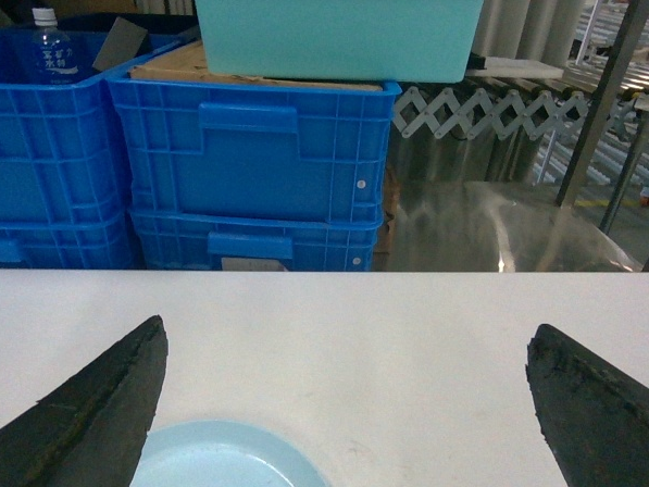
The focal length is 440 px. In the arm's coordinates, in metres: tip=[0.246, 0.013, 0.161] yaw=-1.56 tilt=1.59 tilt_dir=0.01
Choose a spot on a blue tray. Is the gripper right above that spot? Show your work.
Blue tray: at (226, 460)
Going straight down, the gripper lands: below the image
Offset right in the image: about -0.066 m
Offset up in the image: about 0.116 m
Image right, in the arm's axes = (cos(yaw), sin(yaw)) = (cos(-1.56), sin(-1.56)) = (0.011, -1.000)
Image up, in the arm's axes = (-sin(yaw), cos(yaw)) = (1.000, 0.011)
Move = offset right * image right + offset up * image up = -0.066 * (0.011, -1.000) + 0.116 * (1.000, 0.011) = (0.115, 0.067) m
Goal = tip + move = (0.246, 0.013) + (0.115, 0.067) = (0.361, 0.080) m
Distance to move = sqrt(0.115^2 + 0.067^2) = 0.133 m
Lined up (within 0.02 m)? 0.133 >= 0.02, so no
